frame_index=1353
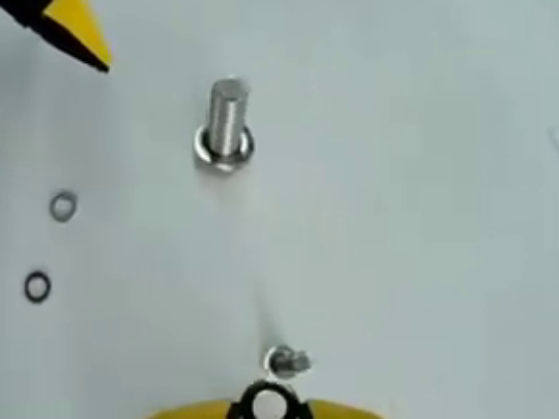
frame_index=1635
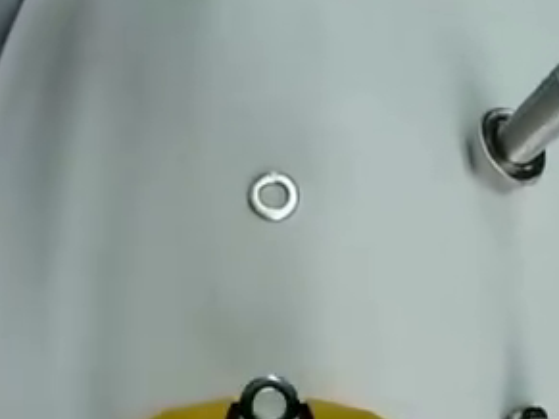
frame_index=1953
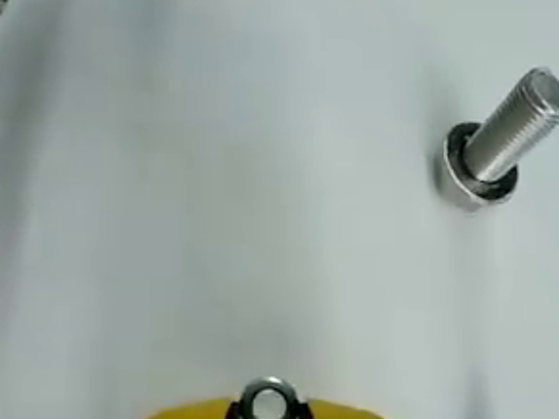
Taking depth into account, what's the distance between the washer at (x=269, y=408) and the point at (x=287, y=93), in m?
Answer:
0.128 meters
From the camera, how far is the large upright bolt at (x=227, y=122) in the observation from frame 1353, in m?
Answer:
0.211 meters
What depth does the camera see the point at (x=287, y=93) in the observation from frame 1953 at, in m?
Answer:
0.175 meters
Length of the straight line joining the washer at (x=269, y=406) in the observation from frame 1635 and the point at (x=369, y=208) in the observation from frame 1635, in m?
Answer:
0.082 meters
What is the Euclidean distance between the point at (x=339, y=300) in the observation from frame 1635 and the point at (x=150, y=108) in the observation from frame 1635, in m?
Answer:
0.111 meters
